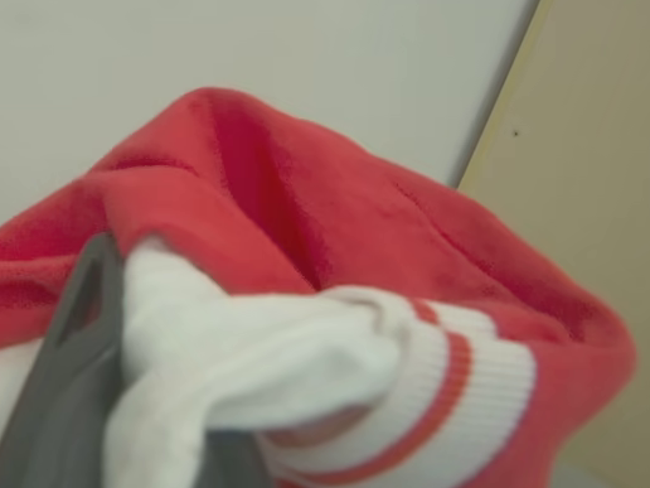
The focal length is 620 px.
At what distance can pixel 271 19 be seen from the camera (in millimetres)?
684

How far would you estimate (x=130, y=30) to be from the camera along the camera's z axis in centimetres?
56.9

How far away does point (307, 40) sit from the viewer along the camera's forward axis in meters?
0.721

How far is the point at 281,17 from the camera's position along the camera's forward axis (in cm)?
69.2

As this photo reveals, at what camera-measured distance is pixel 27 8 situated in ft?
1.555

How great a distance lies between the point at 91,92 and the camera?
568 mm

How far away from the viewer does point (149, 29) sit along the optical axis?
23.09 inches

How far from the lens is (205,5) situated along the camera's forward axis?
0.623 metres

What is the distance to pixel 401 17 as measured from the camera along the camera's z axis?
0.758 meters

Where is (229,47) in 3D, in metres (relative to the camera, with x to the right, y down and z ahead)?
(-0.101, -0.215, 0.663)
